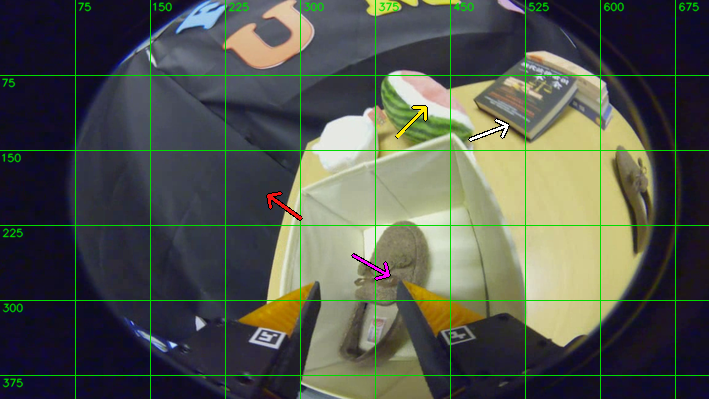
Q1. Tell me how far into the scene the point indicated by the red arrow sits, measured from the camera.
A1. Close to 847 millimeters.

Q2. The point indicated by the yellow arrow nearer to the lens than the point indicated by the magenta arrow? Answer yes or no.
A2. no

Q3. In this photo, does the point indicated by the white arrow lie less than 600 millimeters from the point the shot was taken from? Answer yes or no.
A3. yes

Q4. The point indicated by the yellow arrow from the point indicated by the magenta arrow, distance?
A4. approx 311 millimeters

